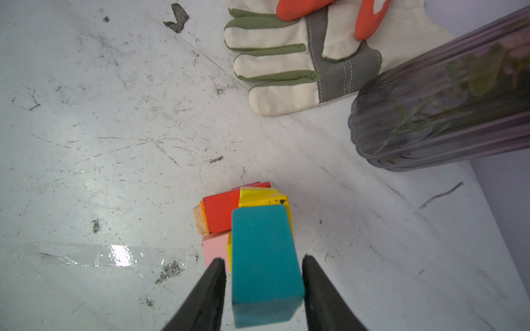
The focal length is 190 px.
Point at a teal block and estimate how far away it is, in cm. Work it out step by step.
Position in the image: (267, 283)
Opposite edges: (232, 268), (298, 262)
Apparent size = sqrt((298 - 232)**2 + (268 - 262)**2) = 66 px
Actual size ~ 2.9 cm
Distance = focal length * actual size / apparent size = 190 * 2.9 / 66 = 8.3 cm
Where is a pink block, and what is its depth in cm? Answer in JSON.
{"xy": [214, 242], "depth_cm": 15.6}
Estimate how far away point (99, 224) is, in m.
0.19
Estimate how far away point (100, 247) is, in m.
0.18
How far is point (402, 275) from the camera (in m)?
0.22
